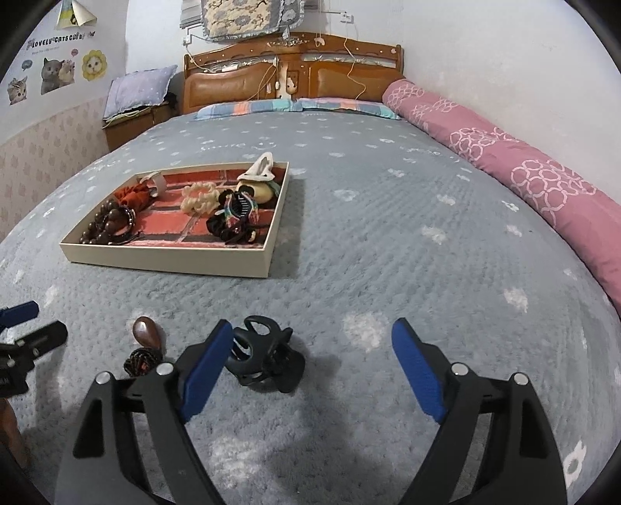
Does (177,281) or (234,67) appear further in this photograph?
(234,67)

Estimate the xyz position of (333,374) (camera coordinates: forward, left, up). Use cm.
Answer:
(15.2, -1.5, -8.3)

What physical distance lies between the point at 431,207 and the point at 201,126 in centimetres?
112.3

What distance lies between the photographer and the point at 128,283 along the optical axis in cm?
20.6

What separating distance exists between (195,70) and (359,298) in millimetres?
2201

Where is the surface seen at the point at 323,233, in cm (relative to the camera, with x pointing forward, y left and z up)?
(27.8, -1.4, 2.5)

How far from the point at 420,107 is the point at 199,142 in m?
1.119

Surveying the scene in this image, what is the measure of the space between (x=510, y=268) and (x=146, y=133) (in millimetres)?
1624

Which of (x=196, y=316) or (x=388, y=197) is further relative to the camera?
(x=388, y=197)

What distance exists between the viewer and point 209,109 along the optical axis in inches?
47.55

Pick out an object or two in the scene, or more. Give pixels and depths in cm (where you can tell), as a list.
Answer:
- pink bolster (524, 175)
- nightstand (127, 124): 127.6 cm
- wooden headboard (294, 74): 141.6 cm

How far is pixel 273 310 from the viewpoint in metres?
0.196

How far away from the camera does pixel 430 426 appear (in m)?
0.112

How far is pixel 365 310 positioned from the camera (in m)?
0.195

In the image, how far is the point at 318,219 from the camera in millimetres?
302

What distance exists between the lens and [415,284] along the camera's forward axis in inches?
8.49

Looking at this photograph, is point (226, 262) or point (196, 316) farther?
point (226, 262)

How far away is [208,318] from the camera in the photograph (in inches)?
7.33
